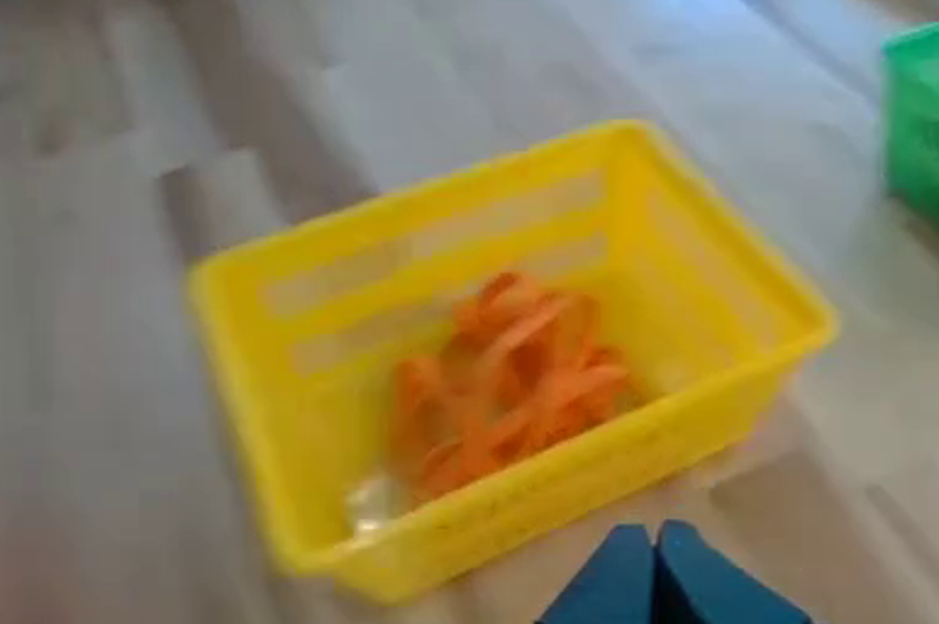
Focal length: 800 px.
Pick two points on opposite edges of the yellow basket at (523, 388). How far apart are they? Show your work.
Actual size ≈ 15.2 cm
Edges: (244, 451), (780, 256)
Apparent size = sqrt((780 - 244)^2 + (451 - 256)^2) = 570 px
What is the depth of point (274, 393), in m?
0.240
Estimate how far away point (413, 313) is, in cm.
27.0
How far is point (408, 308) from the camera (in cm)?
26.9
